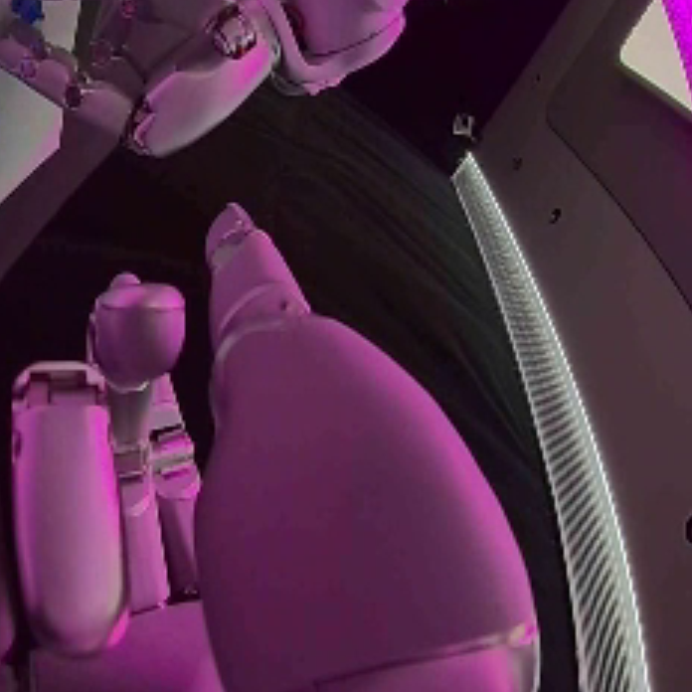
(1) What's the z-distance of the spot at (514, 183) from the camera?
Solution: Approximately 2.88 meters.
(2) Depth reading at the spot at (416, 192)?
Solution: Approximately 2.53 meters.
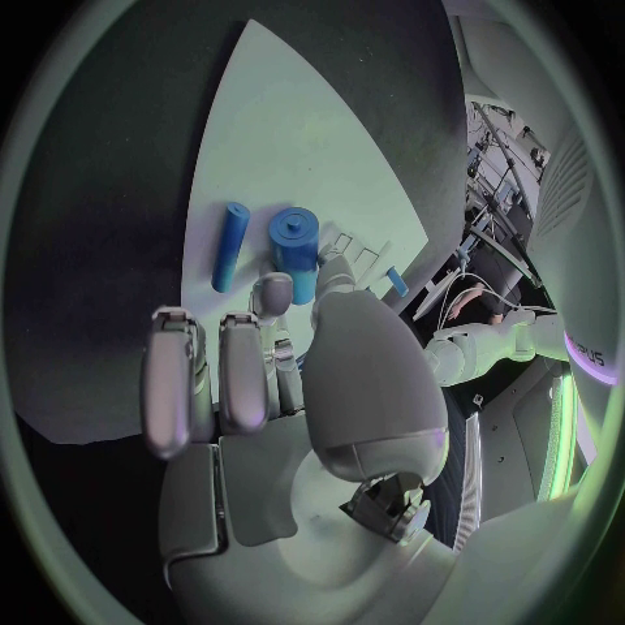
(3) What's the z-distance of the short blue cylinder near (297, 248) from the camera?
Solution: Approximately 0.11 meters.
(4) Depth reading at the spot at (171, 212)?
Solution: Approximately 0.08 meters.
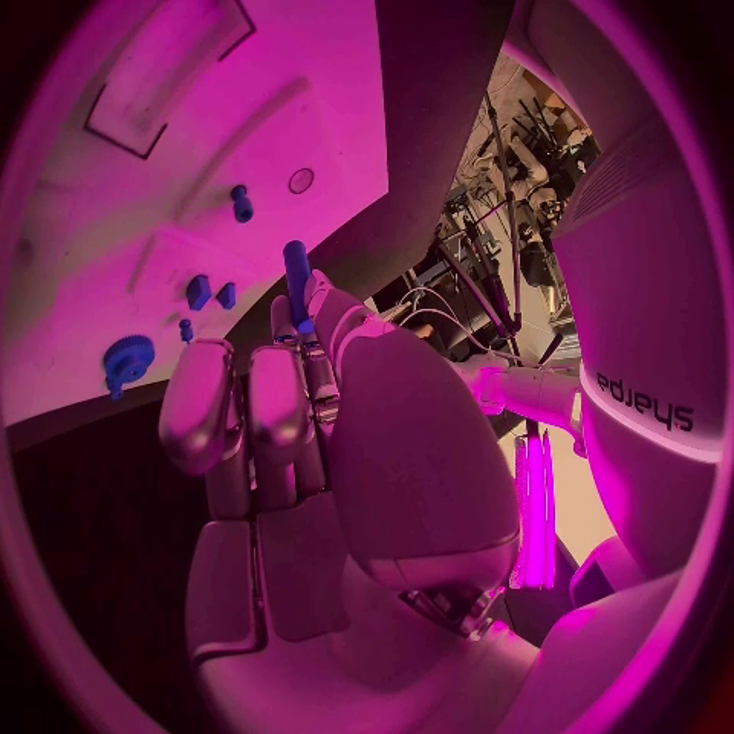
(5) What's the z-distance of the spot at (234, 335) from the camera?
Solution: Approximately 0.31 meters.
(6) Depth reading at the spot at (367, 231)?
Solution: Approximately 0.29 meters.
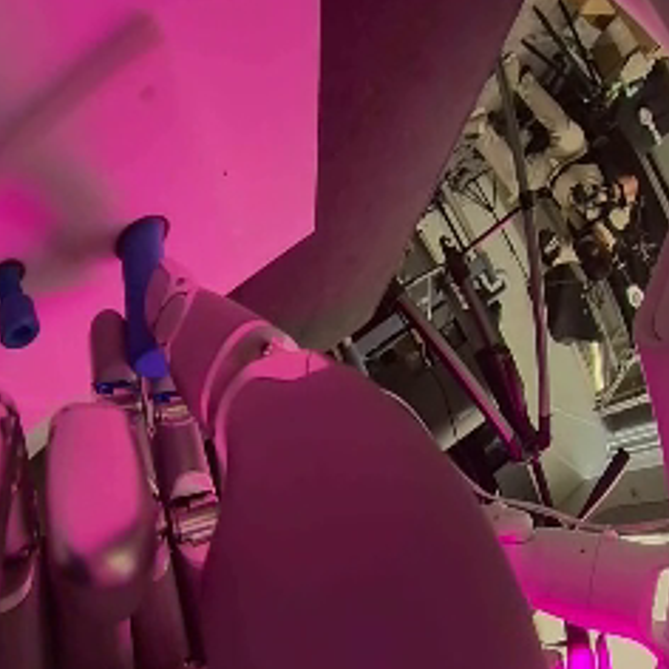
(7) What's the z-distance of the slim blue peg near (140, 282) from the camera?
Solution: Approximately 0.12 meters.
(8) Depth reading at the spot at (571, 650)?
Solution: Approximately 0.50 meters.
